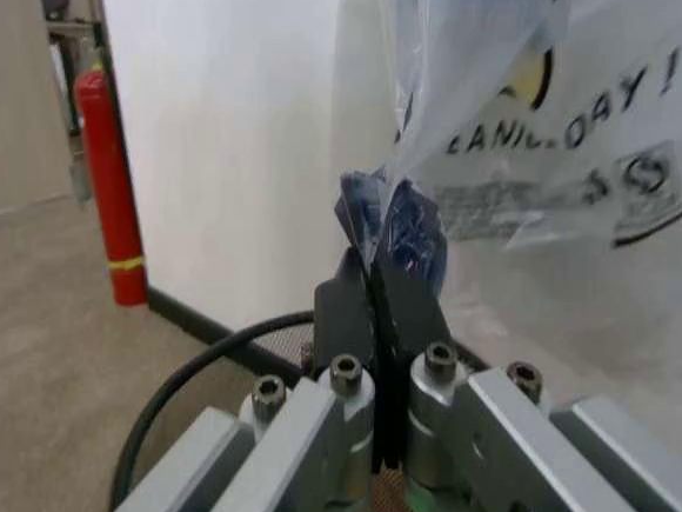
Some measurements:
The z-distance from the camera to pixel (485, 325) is 43 centimeters.
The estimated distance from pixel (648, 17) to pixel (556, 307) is 18 centimeters.
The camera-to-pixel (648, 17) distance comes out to 28 centimeters.
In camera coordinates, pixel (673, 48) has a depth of 28 centimeters.
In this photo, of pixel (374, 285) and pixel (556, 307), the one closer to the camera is pixel (374, 285).
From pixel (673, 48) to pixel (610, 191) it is 8 centimeters.
